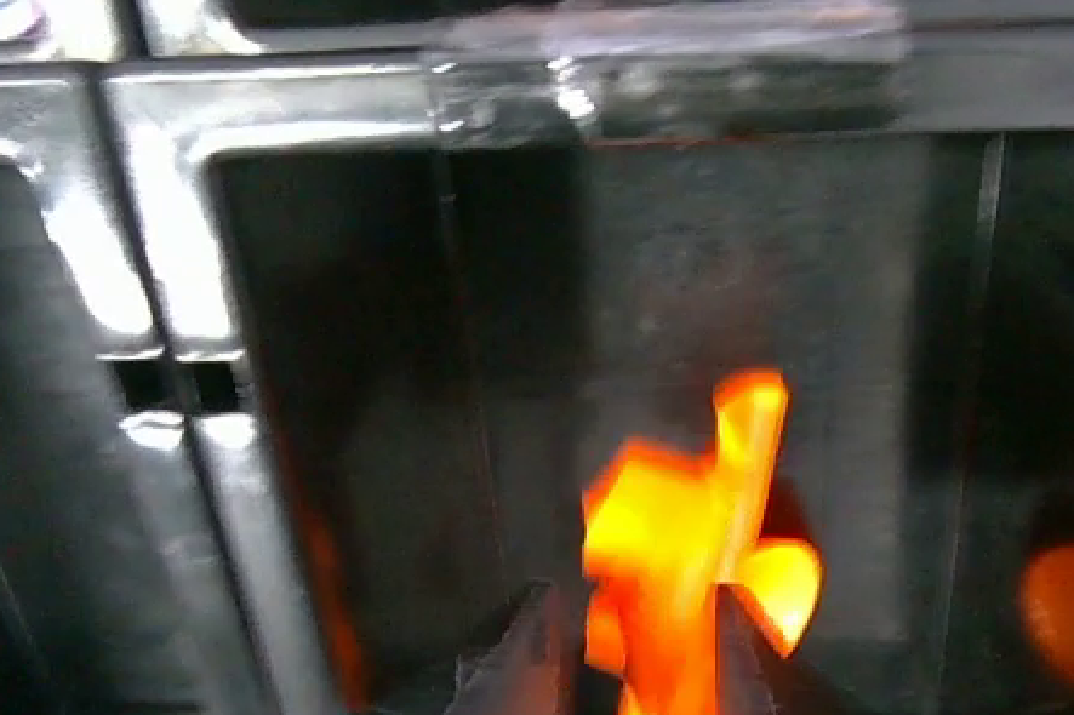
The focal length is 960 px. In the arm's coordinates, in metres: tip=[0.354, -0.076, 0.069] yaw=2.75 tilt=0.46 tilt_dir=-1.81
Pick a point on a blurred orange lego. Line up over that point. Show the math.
Blurred orange lego: pixel (684, 539)
Going straight down, the gripper lands at: (632, 599)
Offset right in the picture ≈ 0.007 m
Offset up in the picture ≈ 0.009 m
Picture right, in the arm's axes = (cos(yaw), sin(yaw)) = (cos(2.75), sin(2.75)) = (-0.924, 0.382)
Picture up, in the arm's axes = (-sin(yaw), cos(yaw)) = (-0.382, -0.924)
Move = offset right × picture right + offset up × picture up = 0.007 × (-0.924, 0.382) + 0.009 × (-0.382, -0.924) = (-0.010, -0.006) m
Goal = tip + move = (0.354, -0.076) + (-0.010, -0.006) = (0.344, -0.082) m
Length of the move = √((-0.010)² + (-0.006)²) = 0.012 m
Lined up before moving (within 0.02 m)? 0.012 < 0.02, so yes
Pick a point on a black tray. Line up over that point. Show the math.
Black tray: pixel (721, 42)
Going straight down, the gripper lands at: (632, 599)
Offset right in the picture ≈ 0.012 m
Offset up in the picture ≈ 0.080 m
Picture right, in the arm's axes = (cos(yaw), sin(yaw)) = (cos(2.75), sin(2.75)) = (-0.924, 0.382)
Picture up, in the arm's axes = (-sin(yaw), cos(yaw)) = (-0.382, -0.924)
Move = offset right × picture right + offset up × picture up = 0.012 × (-0.924, 0.382) + 0.080 × (-0.382, -0.924) = (-0.042, -0.069) m
Goal = tip + move = (0.354, -0.076) + (-0.042, -0.069) = (0.312, -0.145) m
Length of the move = √((-0.042)² + (-0.069)²) = 0.081 m
Lined up before moving (within 0.02 m)? 0.081 ≥ 0.02, so no
